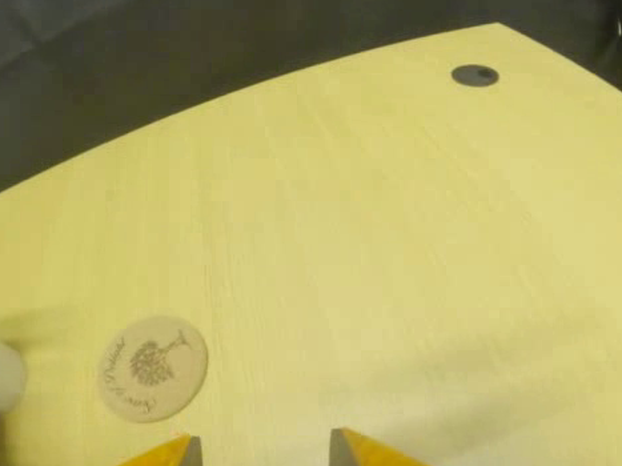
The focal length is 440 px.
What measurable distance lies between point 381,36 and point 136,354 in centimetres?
56.6

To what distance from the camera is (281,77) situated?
552mm

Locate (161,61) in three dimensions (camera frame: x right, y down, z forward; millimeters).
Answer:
(-203, -279, 537)

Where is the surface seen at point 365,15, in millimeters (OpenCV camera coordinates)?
(88, -351, 537)

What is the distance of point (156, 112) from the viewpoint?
592mm

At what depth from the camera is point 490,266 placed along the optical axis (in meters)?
0.269

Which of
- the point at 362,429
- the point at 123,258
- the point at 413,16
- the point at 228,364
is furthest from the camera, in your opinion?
the point at 413,16

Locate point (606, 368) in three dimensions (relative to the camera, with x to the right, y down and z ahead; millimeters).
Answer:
(180, 87, 198)

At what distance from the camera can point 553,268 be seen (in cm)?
25.6

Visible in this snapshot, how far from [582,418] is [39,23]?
0.746 m

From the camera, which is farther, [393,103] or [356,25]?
[356,25]

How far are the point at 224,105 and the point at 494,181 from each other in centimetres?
36.4

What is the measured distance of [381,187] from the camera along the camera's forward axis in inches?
13.73

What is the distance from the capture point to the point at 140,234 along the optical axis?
377mm

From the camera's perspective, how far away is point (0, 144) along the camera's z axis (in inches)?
21.94

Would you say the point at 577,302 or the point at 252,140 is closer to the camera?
the point at 577,302

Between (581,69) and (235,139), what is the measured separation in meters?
0.441

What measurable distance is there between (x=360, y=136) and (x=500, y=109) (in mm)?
151

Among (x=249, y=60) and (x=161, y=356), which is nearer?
(x=161, y=356)

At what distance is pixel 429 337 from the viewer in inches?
9.62

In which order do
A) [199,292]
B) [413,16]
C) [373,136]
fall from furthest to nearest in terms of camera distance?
[413,16] > [373,136] > [199,292]

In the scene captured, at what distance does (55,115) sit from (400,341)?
2.001 feet

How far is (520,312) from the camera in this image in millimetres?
241
